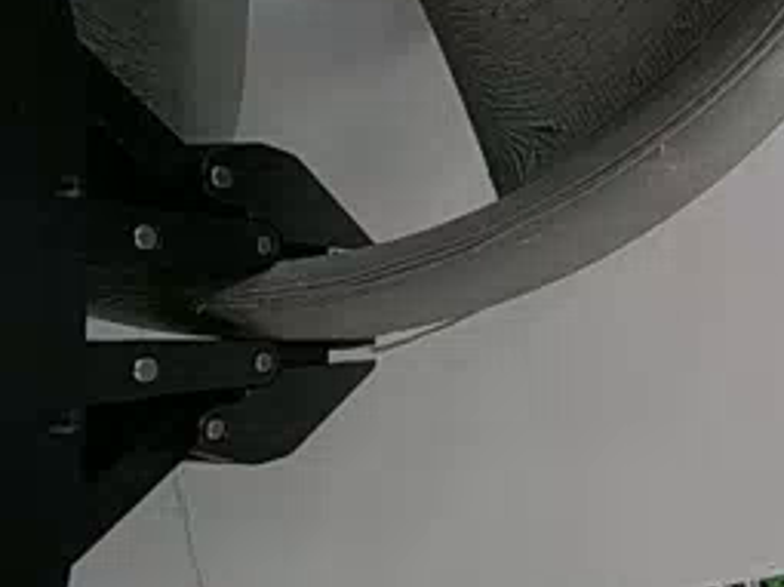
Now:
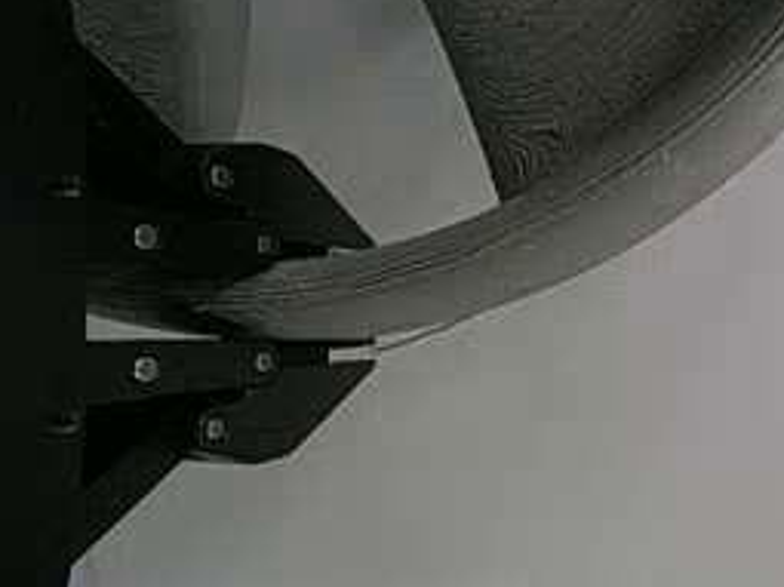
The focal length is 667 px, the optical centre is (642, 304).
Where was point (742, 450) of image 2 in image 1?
[711, 390]
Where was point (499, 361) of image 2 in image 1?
[512, 320]
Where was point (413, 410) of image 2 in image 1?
[441, 362]
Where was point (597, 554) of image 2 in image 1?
[595, 476]
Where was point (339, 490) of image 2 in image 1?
[382, 428]
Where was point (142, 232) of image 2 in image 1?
on the gripper
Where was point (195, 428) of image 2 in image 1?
on the gripper
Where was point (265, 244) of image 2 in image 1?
on the gripper
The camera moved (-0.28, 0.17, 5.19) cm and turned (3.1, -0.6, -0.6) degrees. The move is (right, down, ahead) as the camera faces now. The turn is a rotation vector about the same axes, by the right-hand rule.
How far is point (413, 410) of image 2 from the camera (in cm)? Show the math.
Match in image 1: (441, 362)
Lens distortion: small
Corrected for the turn = (441, 362) rotated by (-3.1, 0.6, 0.6) degrees = (447, 396)
Parallax in x = 447 - 413 = 34 px
Pixels from centre = 447 - 642 = -195 px
Depth = (focal length × move right - pixels from centre × move ahead) / parallax = (667 × (-0.28) - (-195) × 5.19) / 34 = (-186.76 - (-1012.05)) / 34 = 825.29 / 34 = 24.3 cm
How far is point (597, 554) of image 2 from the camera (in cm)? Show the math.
Match in image 1: (595, 476)
Lens distortion: small
Corrected for the turn = (595, 476) rotated by (-3.1, 0.6, 0.6) degrees = (599, 514)
Parallax in y = 514 - 554 = -40 px
Pixels from centre = 514 - 304 = 210 px
Depth = (focal length × move down - pixels from centre × move ahead) / parallax = (667 × 0.17 - 210 × 5.19) / (-40) = (113.39 - 1089.9) / (-40) = -976.51 / (-40) = 24.4 cm
